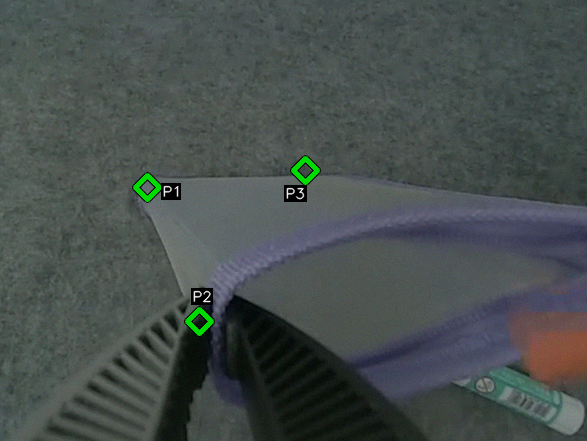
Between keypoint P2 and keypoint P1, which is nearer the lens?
Of keypoint P2 and keypoint P1, the one nearer the lens is keypoint P2.
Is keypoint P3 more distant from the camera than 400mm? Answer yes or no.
no
